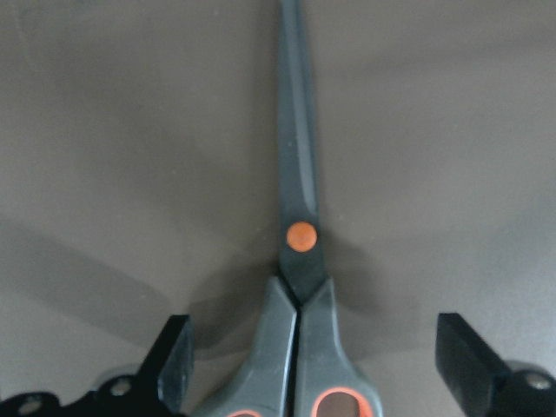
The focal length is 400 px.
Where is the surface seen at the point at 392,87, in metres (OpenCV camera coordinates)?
(0.040, -0.043, 0.145)

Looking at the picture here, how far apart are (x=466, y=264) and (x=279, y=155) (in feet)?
0.28

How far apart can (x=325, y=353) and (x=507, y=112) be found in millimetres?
112

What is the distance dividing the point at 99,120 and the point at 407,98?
10.8 centimetres

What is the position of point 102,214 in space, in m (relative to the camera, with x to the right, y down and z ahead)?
(-0.061, 0.002, 0.137)

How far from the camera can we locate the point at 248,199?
0.14m

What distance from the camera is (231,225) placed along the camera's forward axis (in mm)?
143

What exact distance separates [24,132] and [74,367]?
0.08 meters

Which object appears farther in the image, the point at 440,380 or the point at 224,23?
the point at 440,380

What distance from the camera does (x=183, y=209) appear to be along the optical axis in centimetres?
14.0

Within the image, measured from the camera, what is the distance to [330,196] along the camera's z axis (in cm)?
14.6

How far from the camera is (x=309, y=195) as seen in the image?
144 millimetres

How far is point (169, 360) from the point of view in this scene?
11.1cm

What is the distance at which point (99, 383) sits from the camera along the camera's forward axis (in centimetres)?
14.1

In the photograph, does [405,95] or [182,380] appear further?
[405,95]

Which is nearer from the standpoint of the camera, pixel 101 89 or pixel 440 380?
pixel 101 89

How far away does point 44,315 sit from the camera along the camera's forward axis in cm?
13.8

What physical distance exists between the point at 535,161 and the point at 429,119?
46mm

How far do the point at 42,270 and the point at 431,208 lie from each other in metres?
0.14

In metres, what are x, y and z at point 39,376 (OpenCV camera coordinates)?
(-0.085, 0.059, 0.140)

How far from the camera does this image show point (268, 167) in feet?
0.47
